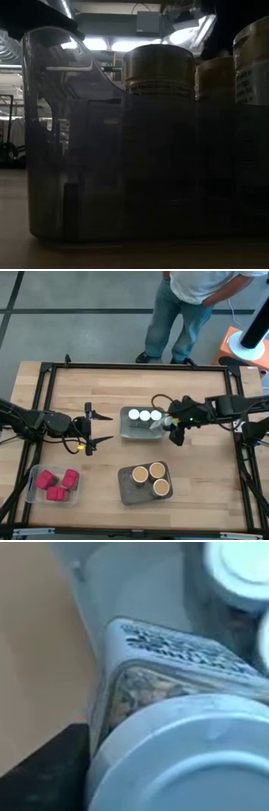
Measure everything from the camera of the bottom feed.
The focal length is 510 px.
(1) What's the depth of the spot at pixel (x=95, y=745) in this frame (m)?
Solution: 0.099 m
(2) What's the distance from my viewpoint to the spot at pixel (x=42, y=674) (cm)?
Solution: 32.4 cm
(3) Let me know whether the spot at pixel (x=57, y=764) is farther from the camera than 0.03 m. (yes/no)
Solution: Yes
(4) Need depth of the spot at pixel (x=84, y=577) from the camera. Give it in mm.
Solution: 332 mm
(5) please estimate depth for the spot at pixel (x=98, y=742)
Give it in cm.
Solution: 9.9 cm
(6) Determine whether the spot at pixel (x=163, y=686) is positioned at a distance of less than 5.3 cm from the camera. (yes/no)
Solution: No
